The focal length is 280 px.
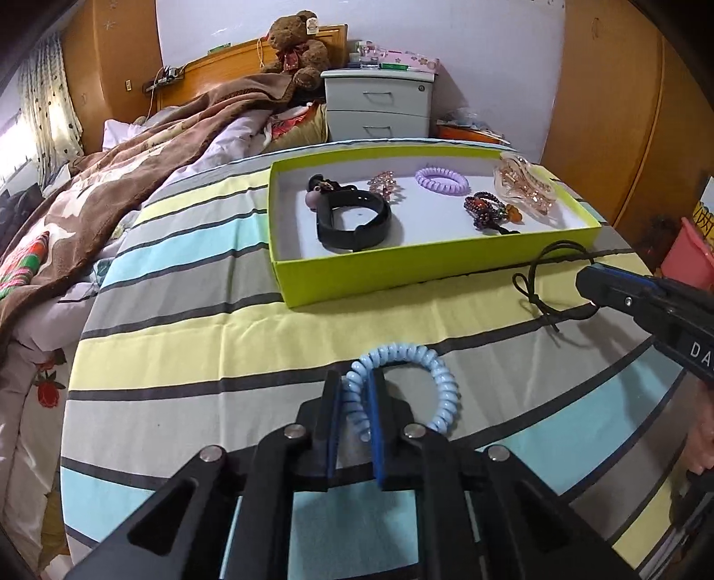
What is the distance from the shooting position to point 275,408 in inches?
4.72

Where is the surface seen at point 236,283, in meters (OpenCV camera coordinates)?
(-0.077, -0.015, 0.169)

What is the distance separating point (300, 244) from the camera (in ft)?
0.621

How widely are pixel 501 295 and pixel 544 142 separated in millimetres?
1496

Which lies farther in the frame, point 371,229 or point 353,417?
point 371,229

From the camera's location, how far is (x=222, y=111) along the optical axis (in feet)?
2.132

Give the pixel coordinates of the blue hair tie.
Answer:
[439, 384]

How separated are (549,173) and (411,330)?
1.246ft

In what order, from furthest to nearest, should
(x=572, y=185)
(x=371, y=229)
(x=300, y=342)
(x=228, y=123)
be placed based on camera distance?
(x=572, y=185), (x=228, y=123), (x=371, y=229), (x=300, y=342)

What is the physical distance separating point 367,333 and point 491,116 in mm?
1464

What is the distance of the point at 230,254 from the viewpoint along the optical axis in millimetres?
188

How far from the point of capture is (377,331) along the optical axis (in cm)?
14.6

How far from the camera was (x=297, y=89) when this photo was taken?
2.704 feet

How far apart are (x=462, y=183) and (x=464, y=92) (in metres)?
1.240

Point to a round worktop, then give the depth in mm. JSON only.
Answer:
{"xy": [187, 339], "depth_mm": 143}

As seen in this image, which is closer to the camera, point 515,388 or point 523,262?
point 515,388

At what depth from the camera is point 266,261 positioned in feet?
0.589

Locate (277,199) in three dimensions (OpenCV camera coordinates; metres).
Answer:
(-0.063, -0.090, 0.213)

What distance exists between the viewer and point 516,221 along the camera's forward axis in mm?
207
